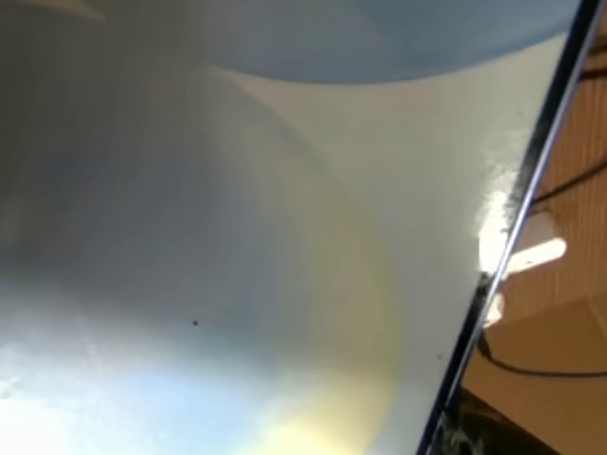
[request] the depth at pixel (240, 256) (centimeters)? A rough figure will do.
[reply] Roughly 7cm from the viewpoint.
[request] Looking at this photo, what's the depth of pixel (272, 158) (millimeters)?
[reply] 65mm, roughly.
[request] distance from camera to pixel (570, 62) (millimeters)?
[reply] I'd say 64mm.
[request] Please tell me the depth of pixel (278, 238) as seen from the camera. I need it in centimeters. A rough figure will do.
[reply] Roughly 7cm from the viewpoint.
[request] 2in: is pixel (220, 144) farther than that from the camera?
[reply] Yes.
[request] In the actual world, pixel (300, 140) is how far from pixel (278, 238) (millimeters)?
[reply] About 12mm, straight-line.
